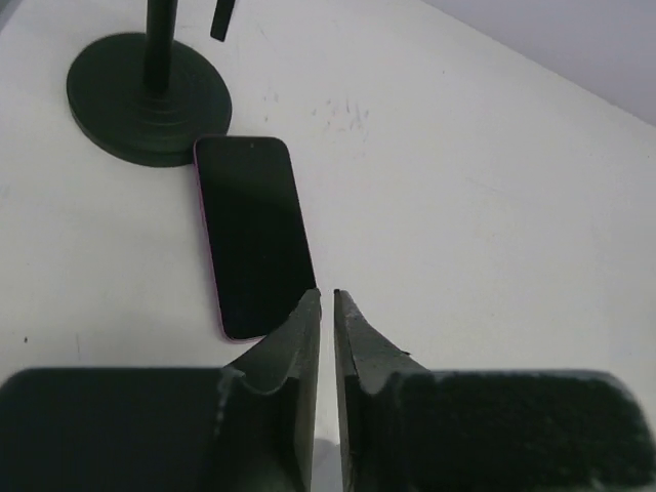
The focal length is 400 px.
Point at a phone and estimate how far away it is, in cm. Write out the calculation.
Location: (249, 197)
Opposite edges: (209, 241), (302, 224)
Apparent span = sqrt((302 - 209)**2 + (241 - 224)**2) = 95 px
Real span ~ 6.9 cm
Distance = focal length * real span / apparent span = 400 * 6.9 / 95 = 29.1 cm
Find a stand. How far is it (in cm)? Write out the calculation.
Location: (145, 94)
Opposite edges: (108, 37), (191, 148)
Apparent span = sqrt((191 - 108)**2 + (148 - 37)**2) = 139 px
Real span ~ 9.9 cm
Distance = focal length * real span / apparent span = 400 * 9.9 / 139 = 28.5 cm
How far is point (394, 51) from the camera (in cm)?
44.0
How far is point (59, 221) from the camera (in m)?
0.244
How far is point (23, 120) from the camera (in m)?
0.257
